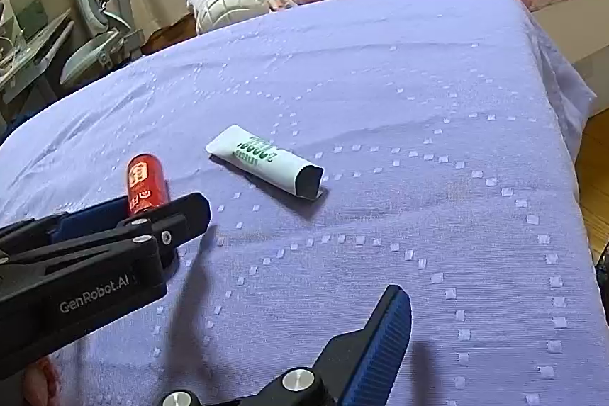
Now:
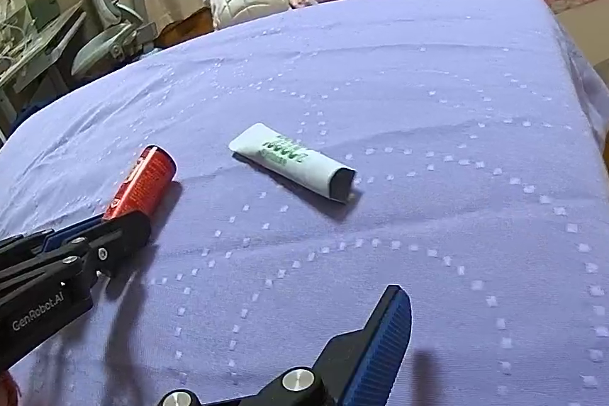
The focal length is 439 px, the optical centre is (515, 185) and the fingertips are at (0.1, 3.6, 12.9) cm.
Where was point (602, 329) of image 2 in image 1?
[560, 321]
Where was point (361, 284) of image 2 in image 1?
[327, 279]
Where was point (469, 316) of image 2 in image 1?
[428, 308]
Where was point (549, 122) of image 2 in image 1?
[514, 115]
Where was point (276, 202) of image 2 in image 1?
[249, 201]
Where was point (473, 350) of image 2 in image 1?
[432, 342]
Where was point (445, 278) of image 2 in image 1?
[406, 272]
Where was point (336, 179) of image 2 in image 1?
[302, 177]
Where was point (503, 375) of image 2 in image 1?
[461, 366]
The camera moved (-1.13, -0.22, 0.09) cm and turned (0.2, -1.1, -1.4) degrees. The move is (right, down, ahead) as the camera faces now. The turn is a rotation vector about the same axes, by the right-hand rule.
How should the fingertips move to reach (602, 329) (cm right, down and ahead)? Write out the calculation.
In image 1: (560, 321)
Lens distortion: small
With the camera's turn undone = (560, 321) rotated by (-0.2, 1.1, 1.4) degrees = (565, 324)
Shift in x = 565 − 602 = -37 px
Pixels from centre = 565 − 515 = 50 px
Depth = (focal length × move right − pixels from centre × move ahead) ÷ shift = (439 × (-1.13) − 50 × 0.09) ÷ (-37) = (-496.07 − 4.5) ÷ (-37) = -500.57 ÷ (-37) = 13.5 cm
Right of the camera ≈ 2.8 cm
Down from the camera ≈ 4.7 cm
From the fingertips = (right, down, depth) − fingertips = (2.8, 4.7, 13.5) − (0.1, 3.6, 12.9) = (2.7, 1.1, 0.6) cm
Would closing now pinch that exact spot? maybe
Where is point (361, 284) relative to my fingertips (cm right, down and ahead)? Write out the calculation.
In image 1: (327, 279)
Lens distortion: too large to triangulate
Estimated depth ≈ 14.4 cm
Right of the camera ≈ -5.4 cm
Down from the camera ≈ 3.5 cm
From the fingertips = (right, down, depth) − fingertips = (-5.4, 3.5, 14.4) − (0.1, 3.6, 12.9) = (-5.5, -0.1, 1.5) cm
Would closing now pinch that exact spot? no
